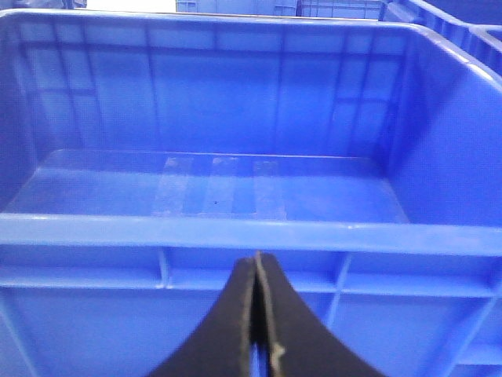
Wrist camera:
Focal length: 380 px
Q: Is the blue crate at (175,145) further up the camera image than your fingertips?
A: Yes.
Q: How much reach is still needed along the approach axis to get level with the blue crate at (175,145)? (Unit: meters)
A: I'd say 0.334 m.
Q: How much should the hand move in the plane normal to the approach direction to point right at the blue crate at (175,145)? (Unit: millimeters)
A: It's 87 mm left and 48 mm down.
